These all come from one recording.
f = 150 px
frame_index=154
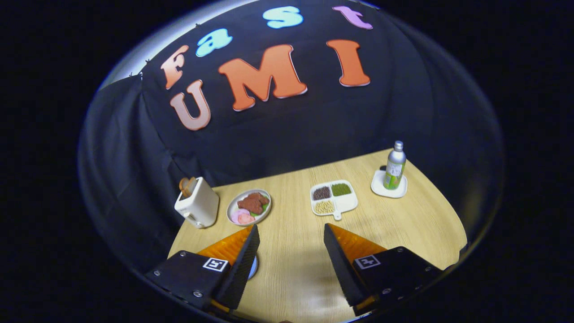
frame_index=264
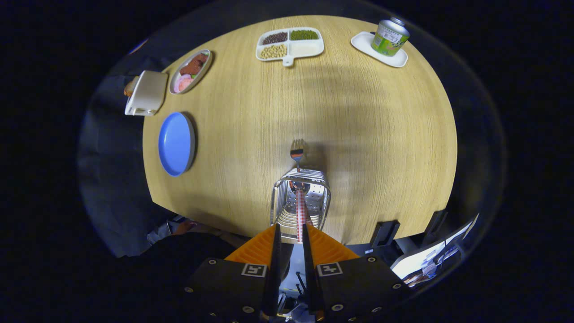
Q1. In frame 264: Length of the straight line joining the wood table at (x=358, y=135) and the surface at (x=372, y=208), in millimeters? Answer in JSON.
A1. {"result_mm": 165}

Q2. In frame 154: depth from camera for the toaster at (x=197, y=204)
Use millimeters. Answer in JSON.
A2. {"result_mm": 464}

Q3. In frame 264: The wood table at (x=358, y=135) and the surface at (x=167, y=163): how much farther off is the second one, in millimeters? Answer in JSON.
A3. {"result_mm": 122}

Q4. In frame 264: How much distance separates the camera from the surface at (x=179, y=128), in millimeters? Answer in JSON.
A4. {"result_mm": 324}

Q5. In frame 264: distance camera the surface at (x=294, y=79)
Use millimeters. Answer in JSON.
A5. {"result_mm": 245}

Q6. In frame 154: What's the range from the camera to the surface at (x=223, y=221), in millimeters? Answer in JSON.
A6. {"result_mm": 537}

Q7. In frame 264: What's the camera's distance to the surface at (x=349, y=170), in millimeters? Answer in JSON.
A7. {"result_mm": 250}

